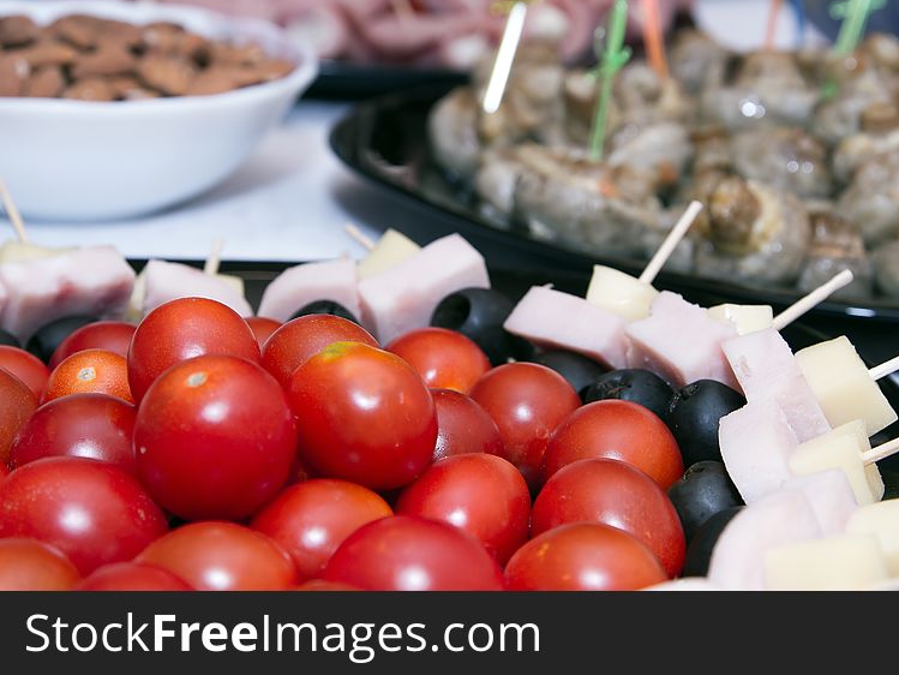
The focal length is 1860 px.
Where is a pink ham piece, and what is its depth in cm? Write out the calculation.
Position in the image: (419, 286)
Edges: (363, 321), (475, 251)
Size in the image = √((475 − 363)² + (321 − 251)²) = 132 px
Physical size ≈ 3.2 cm
Depth = focal length × physical size ÷ size in the image = 1860 × 3.2 ÷ 132 = 45.1 cm
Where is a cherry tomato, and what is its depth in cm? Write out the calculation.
Position in the image: (413, 557)
Edges: (334, 554), (497, 563)
Size in the image = √((497 − 334)² + (563 − 554)²) = 163 px
Physical size ≈ 2.9 cm
Depth = focal length × physical size ÷ size in the image = 1860 × 2.9 ÷ 163 = 33.1 cm
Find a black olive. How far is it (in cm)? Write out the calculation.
Position in the image: (483, 323)
Edges: (445, 297), (532, 357)
Size in the image = √((532 − 445)² + (357 − 297)²) = 106 px
Physical size ≈ 2.5 cm
Depth = focal length × physical size ÷ size in the image = 1860 × 2.5 ÷ 106 = 43.9 cm
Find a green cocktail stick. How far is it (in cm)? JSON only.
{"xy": [609, 72], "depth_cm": 56.5}
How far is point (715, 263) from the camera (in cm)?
52.5
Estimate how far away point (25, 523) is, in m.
0.341
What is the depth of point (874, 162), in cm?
55.8
